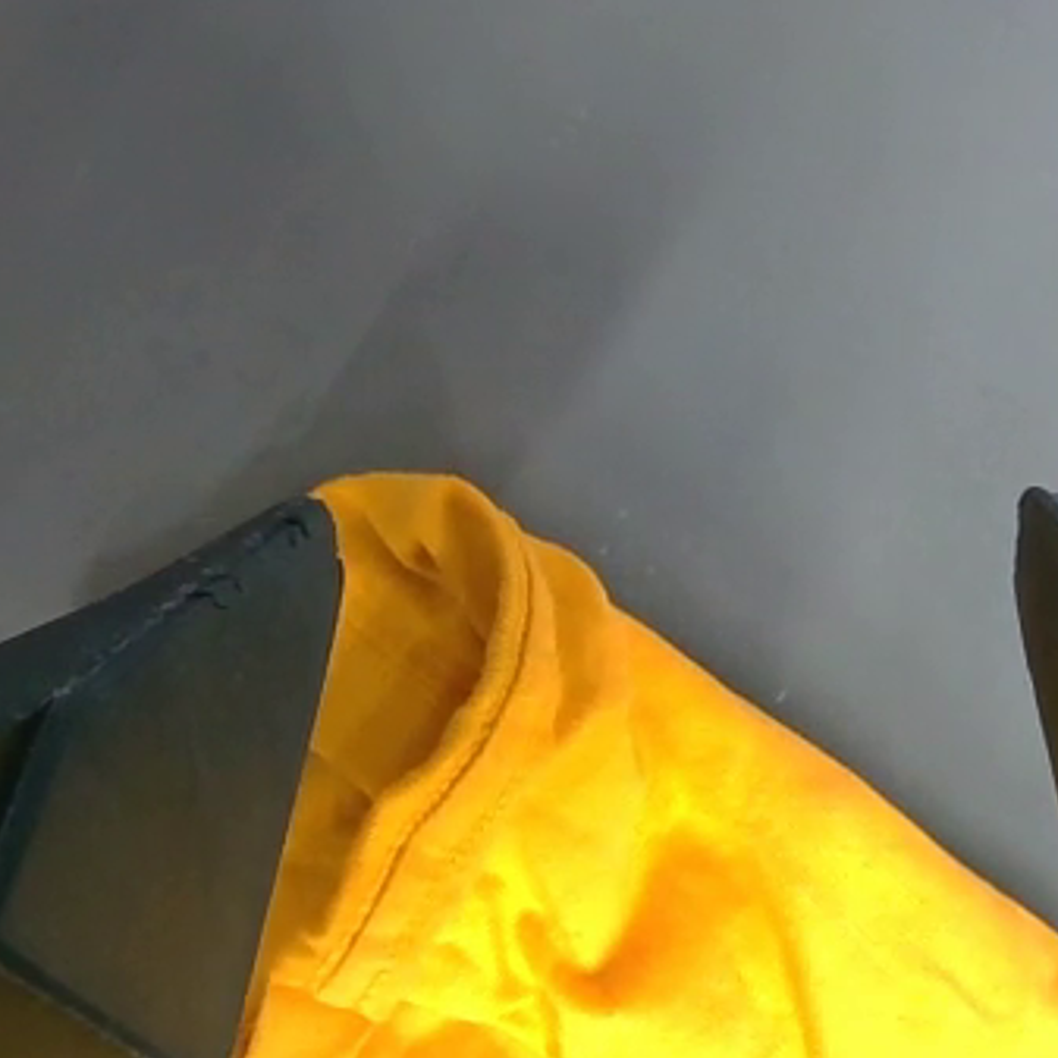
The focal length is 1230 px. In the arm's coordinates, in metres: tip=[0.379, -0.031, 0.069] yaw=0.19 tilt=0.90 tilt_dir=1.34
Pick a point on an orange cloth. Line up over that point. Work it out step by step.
Orange cloth: pixel (579, 893)
Going straight down, the gripper lands at: (522, 468)
Gap right in the picture ≈ -0.001 m
Gap up in the picture ≈ -0.059 m
Picture right, in the arm's axes = (cos(yaw), sin(yaw)) = (cos(0.19), sin(0.19)) = (0.982, 0.189)
Picture up, in the arm's axes = (-sin(yaw), cos(yaw)) = (-0.189, 0.982)
Move = gap right · picture right + gap up · picture up = -0.001 · (0.982, 0.189) + (-0.059) · (-0.189, 0.982) = (0.010, -0.058) m
Target = tip + move = (0.379, -0.031) + (0.010, -0.058) = (0.389, -0.089) m
Distance to move = √(0.010² + (-0.058)²) = 0.059 m
Lined up before the move (within 0.02 m)? 0.059 ≥ 0.02, so no
